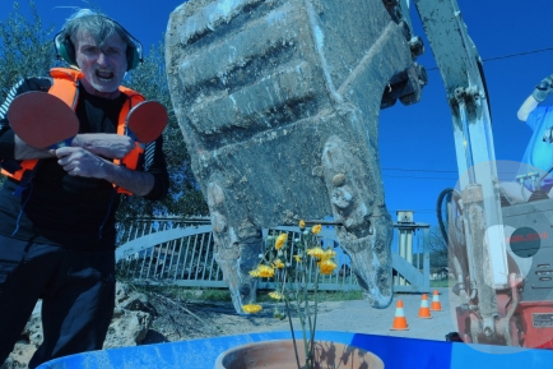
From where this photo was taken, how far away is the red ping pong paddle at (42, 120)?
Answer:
~1.378m
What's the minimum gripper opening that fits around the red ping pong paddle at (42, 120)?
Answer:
~0.132m
